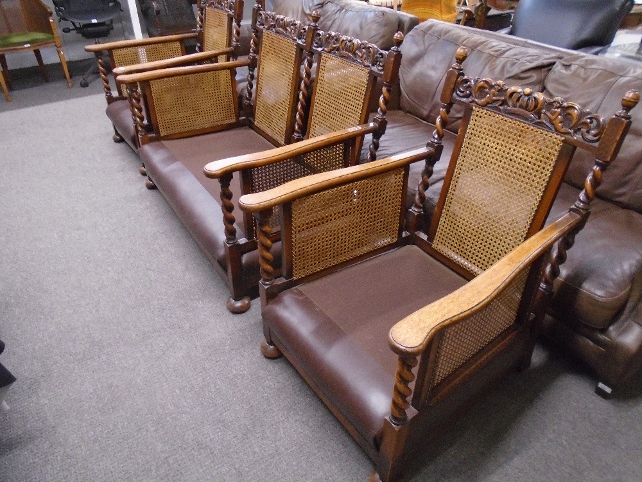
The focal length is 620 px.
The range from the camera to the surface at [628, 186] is 199 cm.
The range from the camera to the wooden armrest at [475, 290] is 143 cm.
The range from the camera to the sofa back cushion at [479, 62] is 237 cm.
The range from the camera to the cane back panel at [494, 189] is 173 cm.
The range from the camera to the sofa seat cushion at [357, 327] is 168 cm.
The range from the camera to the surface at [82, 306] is 221 cm.
